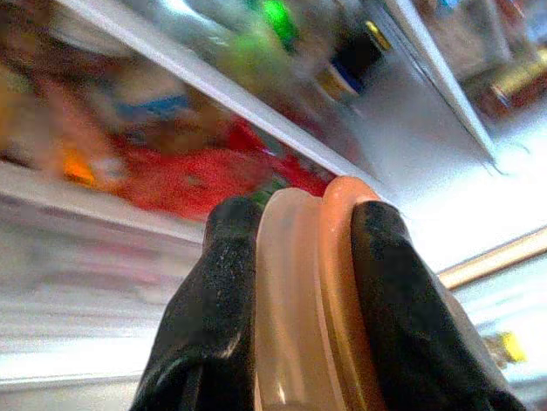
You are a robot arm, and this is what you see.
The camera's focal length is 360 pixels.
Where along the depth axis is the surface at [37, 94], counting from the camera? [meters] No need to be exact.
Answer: 0.31 m
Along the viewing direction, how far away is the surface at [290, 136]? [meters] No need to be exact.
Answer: 0.36 m
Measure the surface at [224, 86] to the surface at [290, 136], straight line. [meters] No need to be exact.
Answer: 0.10 m
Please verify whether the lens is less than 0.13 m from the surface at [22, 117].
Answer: No
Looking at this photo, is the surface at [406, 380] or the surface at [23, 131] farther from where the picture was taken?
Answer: The surface at [23, 131]
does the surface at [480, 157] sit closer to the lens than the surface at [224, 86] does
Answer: No
